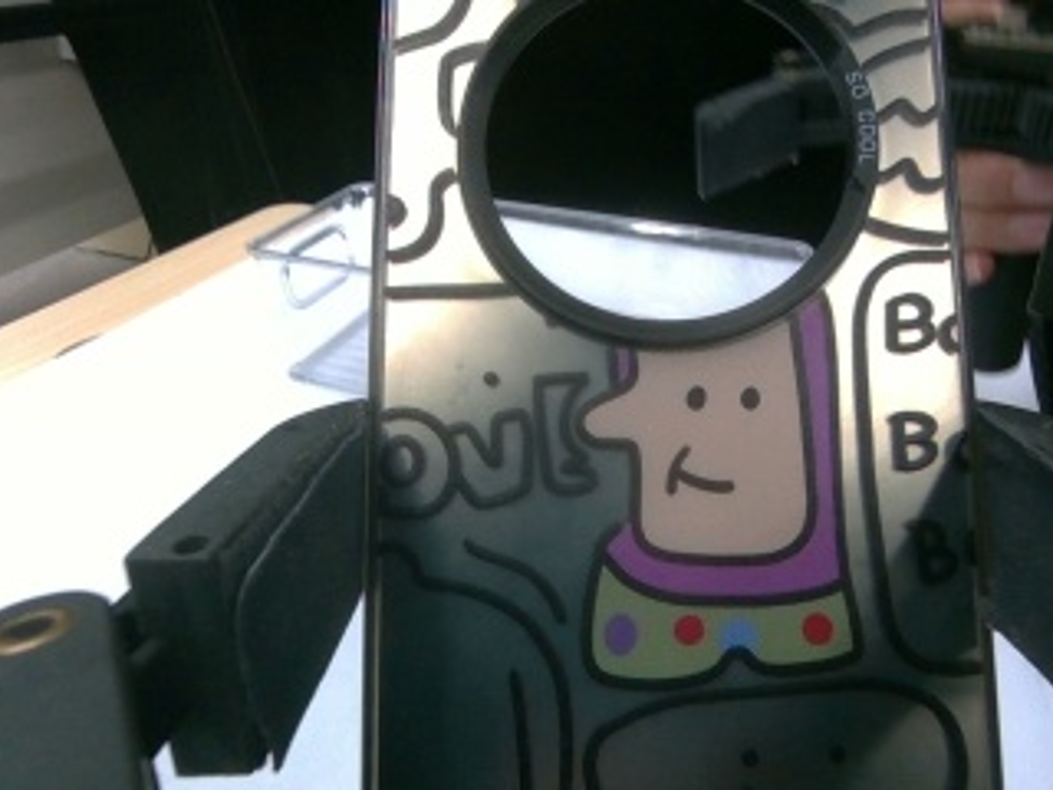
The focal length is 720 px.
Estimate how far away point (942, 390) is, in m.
0.083
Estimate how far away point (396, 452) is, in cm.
8.2
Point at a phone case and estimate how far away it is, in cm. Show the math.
Pixel: (669, 571)
Edge pixels: (376, 395), (965, 395)
Size in pixels = 965 - 376 = 589 px
True size ≈ 6.9 cm
Distance from the camera = focal length · true size / size in pixels = 720 · 6.9 / 589 = 8.4 cm
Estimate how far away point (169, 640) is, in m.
0.061
